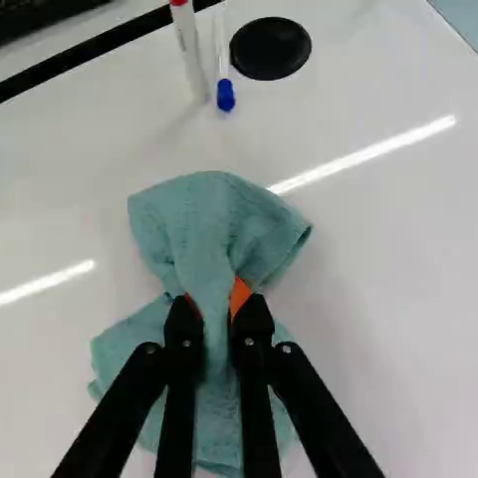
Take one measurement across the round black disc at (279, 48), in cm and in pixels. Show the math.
Actual size ≈ 8.7 cm
Edge pixels: (230, 48), (311, 48)
Apparent size = 311 − 230 = 81 px
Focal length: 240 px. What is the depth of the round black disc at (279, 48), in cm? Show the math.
Distance from the camera = focal length × actual size / apparent size = 240 × 8.7 / 81 = 25.8 cm
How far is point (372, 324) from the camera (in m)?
0.190
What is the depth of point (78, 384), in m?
0.207
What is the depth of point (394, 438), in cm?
17.1
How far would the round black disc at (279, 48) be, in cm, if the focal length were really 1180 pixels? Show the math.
Distance from the camera = focal length × actual size / apparent size = 1180 × 8.7 / 81 = 126.7 cm
